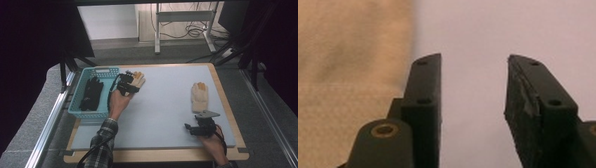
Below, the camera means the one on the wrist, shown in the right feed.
what is distance of pixel (x=309, y=144) to the camera
I need it in mm. A rough figure will do. That's 149 millimetres.
Identify the one closer to the camera: pixel (x=486, y=2) or pixel (x=376, y=143). I'd say pixel (x=376, y=143).
What's the z-distance of pixel (x=321, y=0) from the camera, in mm? A rough figure will do. Maybe 166 millimetres.
Based on this photo, what's the distance between pixel (x=503, y=155) and pixel (x=309, y=144), in mm? A rough figure will do. roughly 98 millimetres
Give the 3D distance separating pixel (x=486, y=2) and pixel (x=376, y=143). I need it in mm. A rough figure will do. I'd say 150 millimetres.
